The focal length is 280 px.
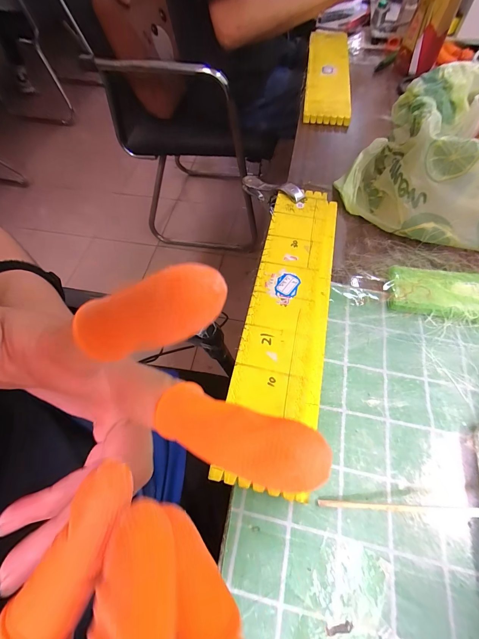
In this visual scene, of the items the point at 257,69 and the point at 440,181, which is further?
the point at 257,69

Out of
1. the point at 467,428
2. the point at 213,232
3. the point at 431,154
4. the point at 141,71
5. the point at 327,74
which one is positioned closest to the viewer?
the point at 467,428

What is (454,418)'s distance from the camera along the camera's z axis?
0.257 metres

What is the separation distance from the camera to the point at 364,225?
37.6cm

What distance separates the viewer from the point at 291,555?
0.704ft

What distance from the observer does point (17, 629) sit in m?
0.085

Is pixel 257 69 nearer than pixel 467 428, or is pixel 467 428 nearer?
pixel 467 428

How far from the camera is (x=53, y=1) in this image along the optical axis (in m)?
1.290

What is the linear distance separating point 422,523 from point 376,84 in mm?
736

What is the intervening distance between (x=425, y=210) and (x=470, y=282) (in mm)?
94

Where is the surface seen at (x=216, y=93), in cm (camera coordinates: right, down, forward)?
(-6.6, -63.7, 80.1)

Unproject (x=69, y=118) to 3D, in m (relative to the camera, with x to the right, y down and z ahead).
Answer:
(-1.064, -1.256, 1.778)

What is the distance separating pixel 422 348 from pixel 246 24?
2.477 feet

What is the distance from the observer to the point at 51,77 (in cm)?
161.7

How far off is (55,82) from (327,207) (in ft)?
6.787

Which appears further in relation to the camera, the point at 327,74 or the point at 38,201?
the point at 38,201

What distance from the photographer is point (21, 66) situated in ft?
5.543

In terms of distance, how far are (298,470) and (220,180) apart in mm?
1545

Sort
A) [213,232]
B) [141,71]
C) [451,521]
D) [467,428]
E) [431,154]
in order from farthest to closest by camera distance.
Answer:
[213,232] > [141,71] > [431,154] > [467,428] > [451,521]

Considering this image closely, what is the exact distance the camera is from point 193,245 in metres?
1.238

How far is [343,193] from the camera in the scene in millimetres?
386

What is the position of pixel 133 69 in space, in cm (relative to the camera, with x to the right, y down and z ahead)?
(-27.2, -64.3, 73.3)

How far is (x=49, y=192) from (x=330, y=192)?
63.80 inches
